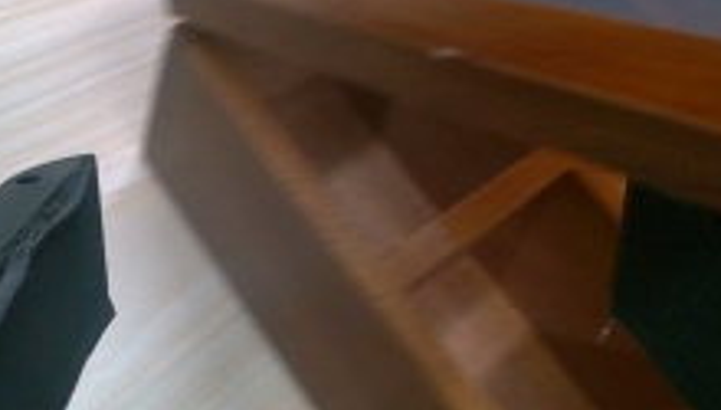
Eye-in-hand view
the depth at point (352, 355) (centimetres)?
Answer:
around 15.0 centimetres
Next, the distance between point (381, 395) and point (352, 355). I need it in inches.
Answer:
around 0.4 inches
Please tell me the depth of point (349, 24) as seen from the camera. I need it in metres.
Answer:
around 0.109 metres
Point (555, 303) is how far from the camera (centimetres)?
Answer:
around 21.1 centimetres
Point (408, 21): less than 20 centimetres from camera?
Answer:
yep
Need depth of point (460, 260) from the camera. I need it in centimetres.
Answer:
around 20.7 centimetres
